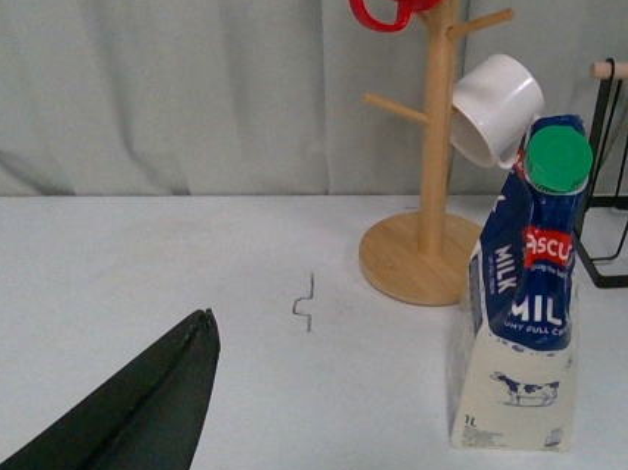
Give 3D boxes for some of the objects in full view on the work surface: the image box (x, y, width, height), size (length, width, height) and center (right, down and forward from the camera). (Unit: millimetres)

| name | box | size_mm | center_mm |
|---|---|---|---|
| milk carton | [447, 116, 146, 335] | [94, 54, 210] | [103, 39, 318] |

